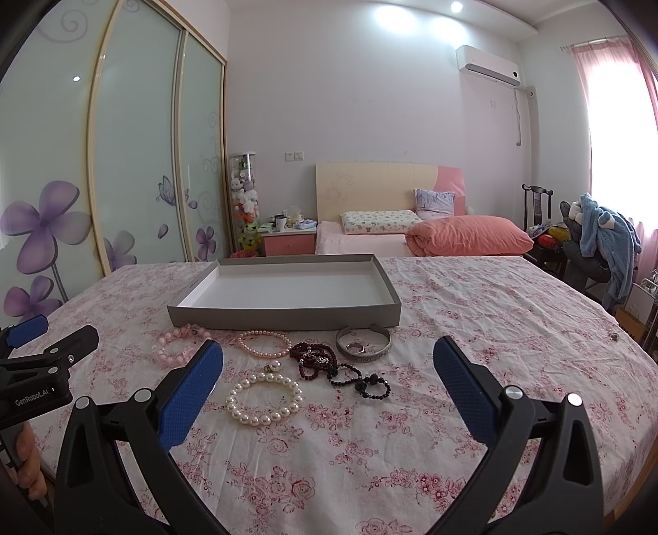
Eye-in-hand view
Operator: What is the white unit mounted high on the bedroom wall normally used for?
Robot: It is an air conditioner, used to cool the air in a room.
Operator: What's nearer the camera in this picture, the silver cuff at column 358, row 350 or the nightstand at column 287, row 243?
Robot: silver cuff
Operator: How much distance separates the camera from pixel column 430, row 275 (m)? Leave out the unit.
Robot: 0.478
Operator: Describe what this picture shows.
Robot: A bedroom seen past robotic gripper jaws, with several bracelets and an empty grey tray on a pink floral cloth in front, and a bed, a nightstand and sliding wardrobe doors behind.
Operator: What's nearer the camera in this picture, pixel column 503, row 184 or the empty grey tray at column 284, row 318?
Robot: empty grey tray at column 284, row 318
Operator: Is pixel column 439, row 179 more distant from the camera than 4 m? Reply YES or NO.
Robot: NO.
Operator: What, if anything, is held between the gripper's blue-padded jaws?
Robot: Nothing; the jaws are open and empty.
